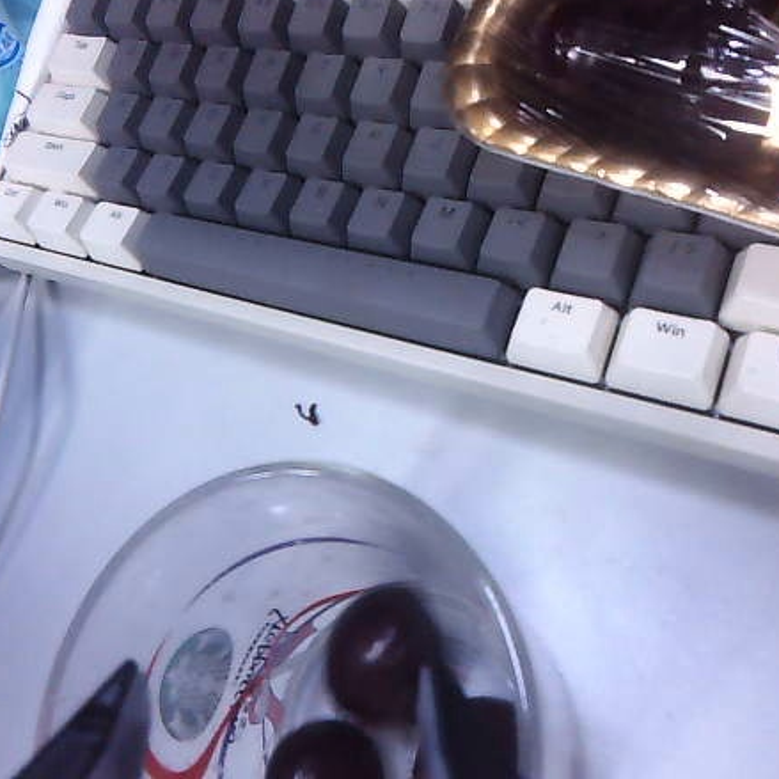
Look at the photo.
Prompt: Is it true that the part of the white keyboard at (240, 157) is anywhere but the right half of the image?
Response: yes

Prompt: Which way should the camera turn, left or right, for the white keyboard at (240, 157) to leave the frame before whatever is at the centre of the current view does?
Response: right

